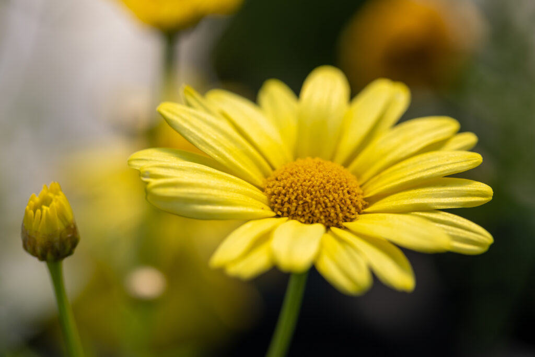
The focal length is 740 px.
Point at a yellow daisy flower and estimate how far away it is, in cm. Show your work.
Location: (318, 181)
Edges: (134, 154), (485, 202)
Size in the image = √((485 - 134)² + (202 - 154)²) = 354 px
Real size ≈ 5.3 cm
Distance = focal length × real size / size in the image = 740 × 5.3 / 354 = 11.1 cm
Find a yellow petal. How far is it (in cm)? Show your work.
Location: (204, 199)
Edges: (147, 190), (274, 214)
Size in the image = √((274 - 147)² + (214 - 190)²) = 129 px
Real size ≈ 1.8 cm
Distance = focal length × real size / size in the image = 740 × 1.8 / 129 = 10.3 cm
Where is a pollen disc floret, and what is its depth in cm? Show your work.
Location: (314, 193)
Edges: (265, 184), (364, 201)
Size in the image = √((364 - 265)² + (201 - 184)²) = 100 px
Real size ≈ 1.5 cm
Distance = focal length × real size / size in the image = 740 × 1.5 / 100 = 11.1 cm
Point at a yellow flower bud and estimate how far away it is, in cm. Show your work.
Location: (49, 225)
Edges: (50, 183), (50, 261)
Size in the image = 261 - 183 = 78 px
Real size ≈ 1.1 cm
Distance = focal length × real size / size in the image = 740 × 1.1 / 78 = 10.4 cm
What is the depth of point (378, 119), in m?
0.125
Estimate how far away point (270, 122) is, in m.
0.125
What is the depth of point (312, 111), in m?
0.125
